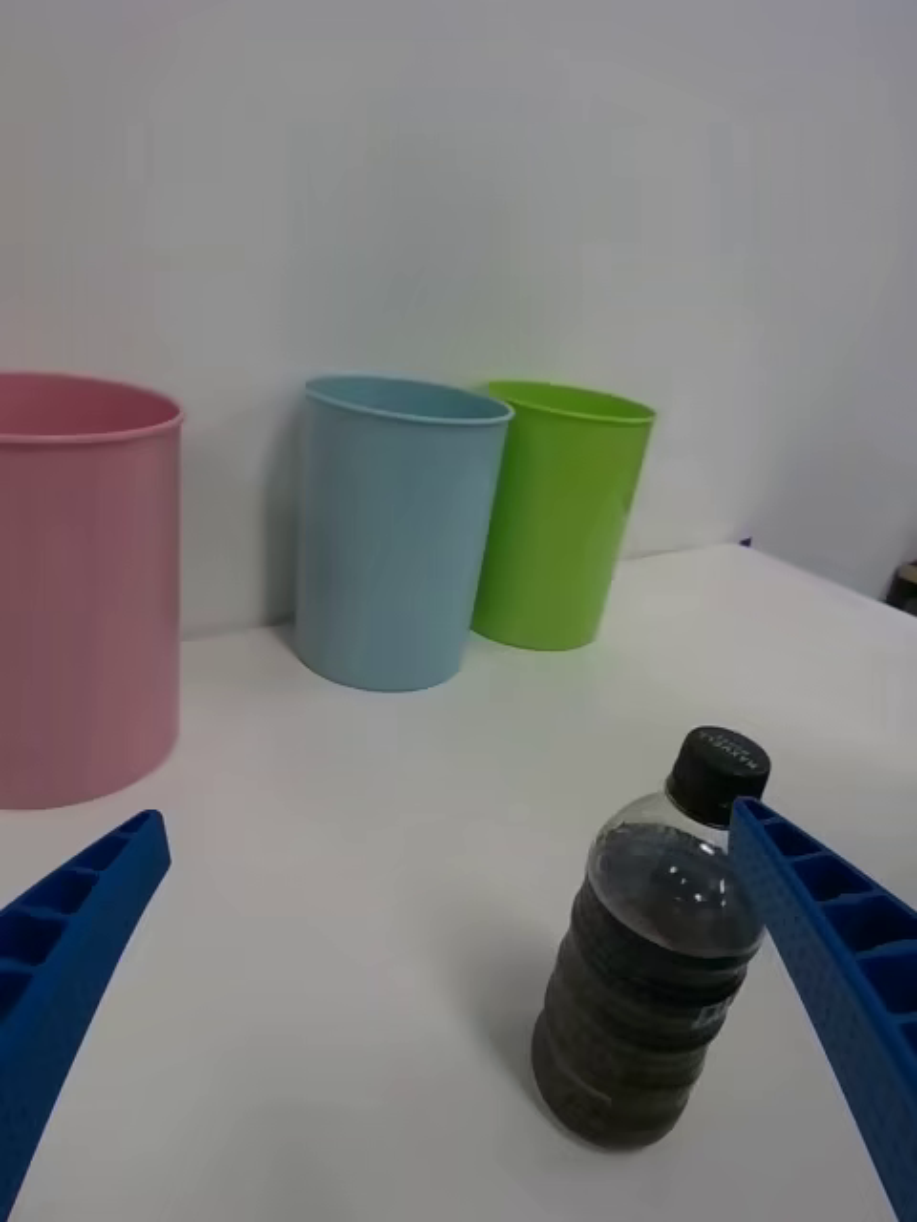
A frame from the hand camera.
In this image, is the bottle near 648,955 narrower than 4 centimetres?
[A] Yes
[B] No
[B]
